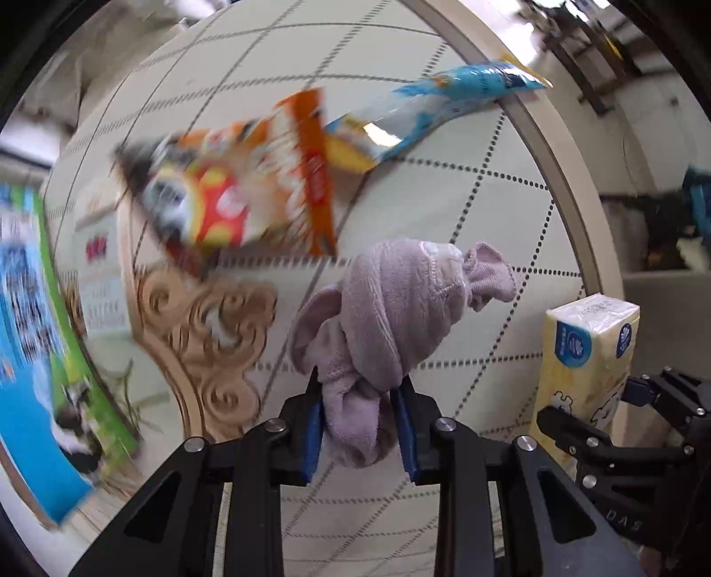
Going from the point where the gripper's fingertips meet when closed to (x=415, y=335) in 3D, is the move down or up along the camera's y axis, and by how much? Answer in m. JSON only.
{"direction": "up", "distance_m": 0.023}

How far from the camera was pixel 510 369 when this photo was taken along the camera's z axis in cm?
14.8

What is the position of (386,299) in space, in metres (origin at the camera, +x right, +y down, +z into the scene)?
(0.010, -0.001, 0.090)

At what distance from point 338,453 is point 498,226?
0.137 m

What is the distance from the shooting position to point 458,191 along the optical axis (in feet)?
0.419

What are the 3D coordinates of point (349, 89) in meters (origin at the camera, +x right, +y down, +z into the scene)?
(-0.004, -0.115, 0.115)

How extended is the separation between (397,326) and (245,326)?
3.27 inches

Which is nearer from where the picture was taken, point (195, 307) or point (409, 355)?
point (409, 355)

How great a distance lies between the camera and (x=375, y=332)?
0.293ft

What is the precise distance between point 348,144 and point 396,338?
9.5 cm

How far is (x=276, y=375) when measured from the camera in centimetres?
13.7

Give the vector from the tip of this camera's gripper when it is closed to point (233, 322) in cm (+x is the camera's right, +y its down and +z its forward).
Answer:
(-6.4, -2.4, 0.1)

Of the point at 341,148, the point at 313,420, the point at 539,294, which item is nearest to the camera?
the point at 313,420

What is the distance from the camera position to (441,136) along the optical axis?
0.123 meters

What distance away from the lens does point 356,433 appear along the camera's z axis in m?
0.089

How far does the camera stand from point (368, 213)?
12.7cm

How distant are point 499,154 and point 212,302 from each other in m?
0.180

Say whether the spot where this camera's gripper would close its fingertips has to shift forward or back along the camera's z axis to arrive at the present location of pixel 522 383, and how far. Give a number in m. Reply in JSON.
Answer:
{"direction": "forward", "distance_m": 0.020}

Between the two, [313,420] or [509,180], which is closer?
[313,420]

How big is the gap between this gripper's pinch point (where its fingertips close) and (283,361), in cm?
3.9

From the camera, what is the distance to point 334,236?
12.7 centimetres

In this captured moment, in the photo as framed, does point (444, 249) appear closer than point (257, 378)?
Yes

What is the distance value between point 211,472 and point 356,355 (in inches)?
2.45

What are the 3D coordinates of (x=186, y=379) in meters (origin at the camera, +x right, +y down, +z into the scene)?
(-0.101, 0.046, 0.134)

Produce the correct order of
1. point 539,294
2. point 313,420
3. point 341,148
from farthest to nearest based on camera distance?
point 539,294 > point 341,148 > point 313,420

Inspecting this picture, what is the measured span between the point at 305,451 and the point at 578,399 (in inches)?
5.15

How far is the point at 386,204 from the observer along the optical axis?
12.7cm
